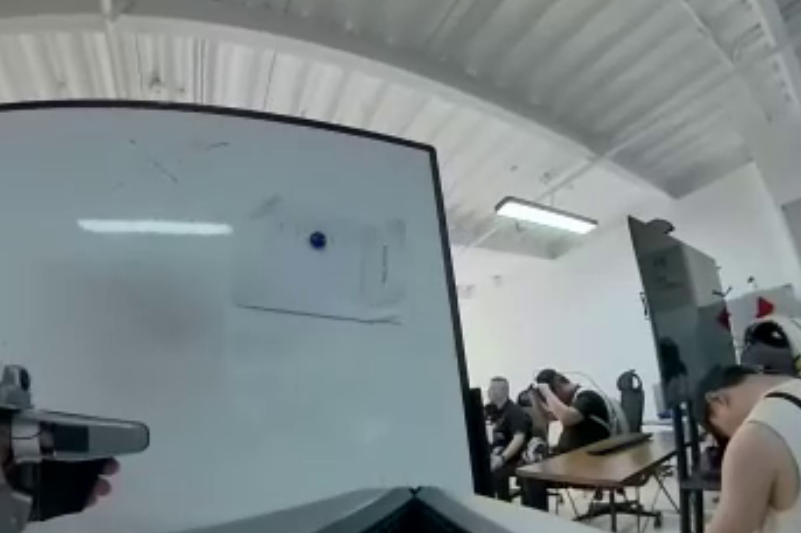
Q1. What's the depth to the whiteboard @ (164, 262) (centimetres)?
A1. 48.9

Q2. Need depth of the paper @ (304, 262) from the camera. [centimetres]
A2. 59.5

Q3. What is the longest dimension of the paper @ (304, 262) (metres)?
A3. 0.304

